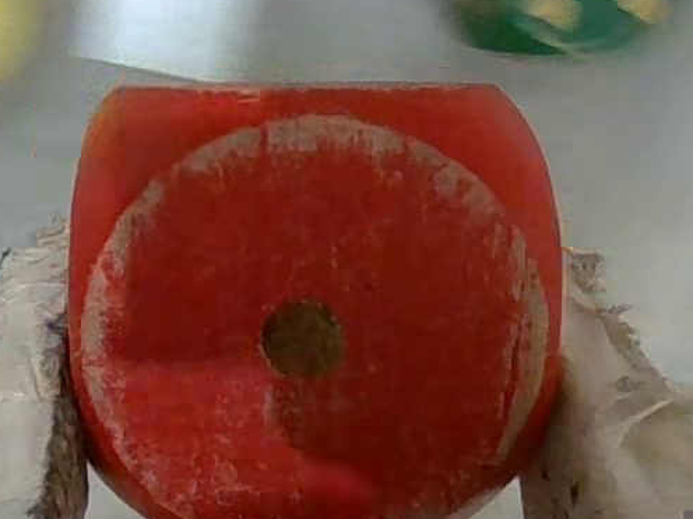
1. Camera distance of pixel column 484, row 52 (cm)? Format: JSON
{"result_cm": 28.1}
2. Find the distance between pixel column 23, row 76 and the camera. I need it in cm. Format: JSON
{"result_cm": 25.8}
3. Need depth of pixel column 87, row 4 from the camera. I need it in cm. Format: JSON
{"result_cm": 25.6}
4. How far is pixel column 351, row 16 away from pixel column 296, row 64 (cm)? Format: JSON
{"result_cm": 2.1}
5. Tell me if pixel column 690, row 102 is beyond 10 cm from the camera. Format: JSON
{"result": true}
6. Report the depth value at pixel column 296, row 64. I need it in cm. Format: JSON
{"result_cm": 27.4}
